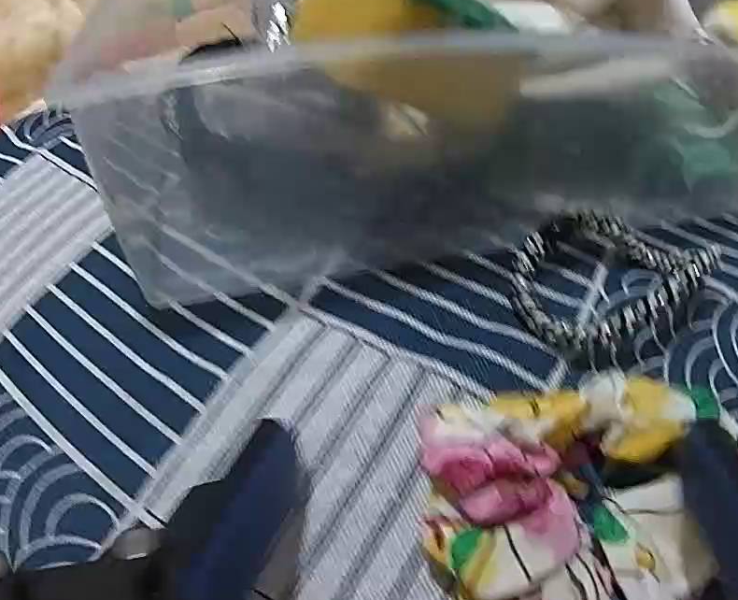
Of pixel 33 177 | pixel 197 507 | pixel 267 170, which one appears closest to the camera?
pixel 197 507

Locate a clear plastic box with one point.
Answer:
(472, 165)

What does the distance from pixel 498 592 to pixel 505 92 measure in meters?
0.107

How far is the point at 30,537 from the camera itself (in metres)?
0.116

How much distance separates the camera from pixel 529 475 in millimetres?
100

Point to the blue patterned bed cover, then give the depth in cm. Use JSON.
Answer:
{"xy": [115, 345], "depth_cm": 15.1}

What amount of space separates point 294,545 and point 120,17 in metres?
0.153

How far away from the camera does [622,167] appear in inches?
6.04

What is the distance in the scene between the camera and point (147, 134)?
0.115 m

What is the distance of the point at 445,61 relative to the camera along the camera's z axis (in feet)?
0.379

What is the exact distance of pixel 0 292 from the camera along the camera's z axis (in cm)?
16.3

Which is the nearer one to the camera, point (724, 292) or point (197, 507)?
point (197, 507)

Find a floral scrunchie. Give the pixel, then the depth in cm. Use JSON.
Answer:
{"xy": [565, 522], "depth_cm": 9.7}

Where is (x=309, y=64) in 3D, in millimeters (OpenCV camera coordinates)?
(-13, -47, 109)

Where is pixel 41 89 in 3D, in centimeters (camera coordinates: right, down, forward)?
(-32.7, -19.1, 46.4)

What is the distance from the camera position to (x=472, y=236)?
0.166 meters

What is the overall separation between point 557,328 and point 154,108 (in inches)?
4.53

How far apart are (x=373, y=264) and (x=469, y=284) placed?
1.13 inches

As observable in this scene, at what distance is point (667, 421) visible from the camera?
0.361 ft

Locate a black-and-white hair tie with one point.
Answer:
[610, 279]

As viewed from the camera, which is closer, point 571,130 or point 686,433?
point 686,433
